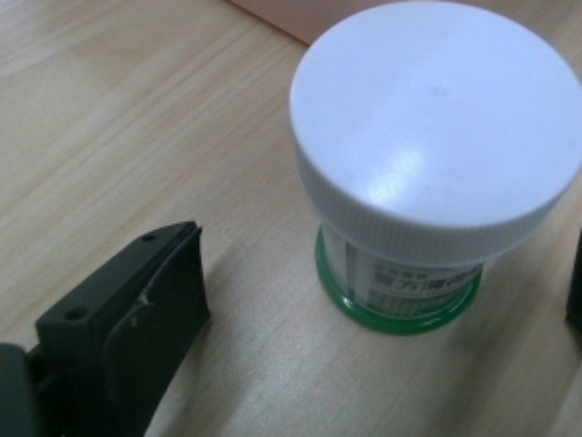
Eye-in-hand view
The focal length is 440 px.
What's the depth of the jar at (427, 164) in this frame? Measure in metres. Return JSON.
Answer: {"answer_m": 0.053}
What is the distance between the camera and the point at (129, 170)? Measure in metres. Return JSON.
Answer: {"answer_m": 0.123}
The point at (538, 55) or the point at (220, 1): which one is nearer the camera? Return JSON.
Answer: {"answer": "point at (538, 55)"}
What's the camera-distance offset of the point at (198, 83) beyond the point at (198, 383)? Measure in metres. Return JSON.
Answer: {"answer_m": 0.041}
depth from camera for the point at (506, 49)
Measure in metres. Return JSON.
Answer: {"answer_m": 0.060}
